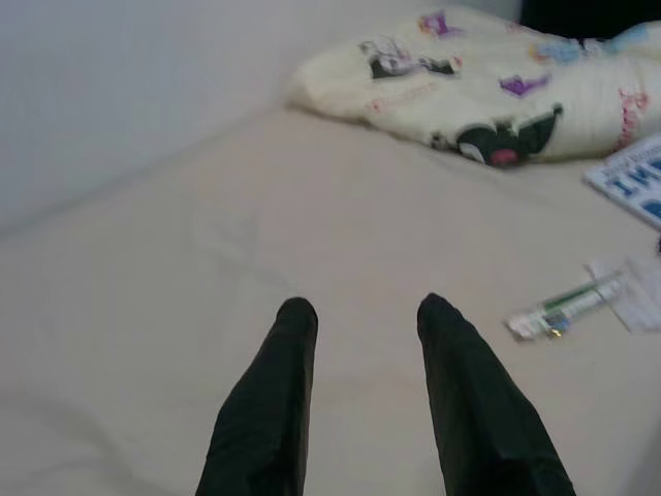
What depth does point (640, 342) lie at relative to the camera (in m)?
0.43

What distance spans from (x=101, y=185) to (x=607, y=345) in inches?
33.04

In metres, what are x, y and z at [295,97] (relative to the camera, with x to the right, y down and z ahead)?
(-0.087, -0.322, 0.919)

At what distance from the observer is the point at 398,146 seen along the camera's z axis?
2.538ft

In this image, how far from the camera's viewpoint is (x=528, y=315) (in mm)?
462

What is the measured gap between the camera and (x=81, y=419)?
433mm

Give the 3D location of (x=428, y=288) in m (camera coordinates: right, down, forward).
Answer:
(0.114, 0.055, 0.512)

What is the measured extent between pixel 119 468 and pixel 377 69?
2.754 feet

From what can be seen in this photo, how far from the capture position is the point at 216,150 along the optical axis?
847 mm

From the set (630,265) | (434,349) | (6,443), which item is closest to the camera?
(434,349)

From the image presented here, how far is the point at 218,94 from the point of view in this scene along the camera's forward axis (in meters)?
0.85

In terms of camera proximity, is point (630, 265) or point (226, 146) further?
point (226, 146)

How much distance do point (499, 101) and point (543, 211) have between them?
0.848 ft

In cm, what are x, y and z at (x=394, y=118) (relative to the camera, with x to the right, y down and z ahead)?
(11.0, -23.5, 78.3)

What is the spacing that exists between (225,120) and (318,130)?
20.3cm

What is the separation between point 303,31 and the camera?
35.54 inches

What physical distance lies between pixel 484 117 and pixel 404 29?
0.47m

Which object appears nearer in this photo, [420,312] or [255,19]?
[420,312]

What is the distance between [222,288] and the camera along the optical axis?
553 millimetres

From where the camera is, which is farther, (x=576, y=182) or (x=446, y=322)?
(x=576, y=182)

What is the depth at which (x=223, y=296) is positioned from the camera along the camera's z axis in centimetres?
54.3

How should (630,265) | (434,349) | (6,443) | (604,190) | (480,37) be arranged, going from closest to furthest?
1. (434,349)
2. (6,443)
3. (630,265)
4. (604,190)
5. (480,37)
